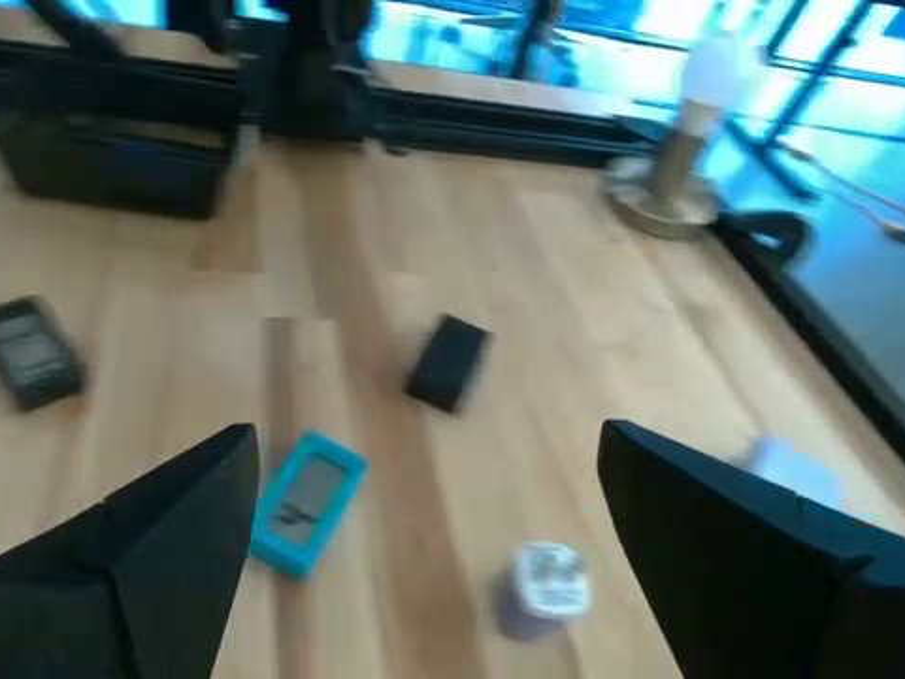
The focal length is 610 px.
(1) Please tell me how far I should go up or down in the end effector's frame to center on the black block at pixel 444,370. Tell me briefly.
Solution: You'd move 8.5 cm down.
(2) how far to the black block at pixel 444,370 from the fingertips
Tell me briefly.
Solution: Estimated at 24.4 cm.
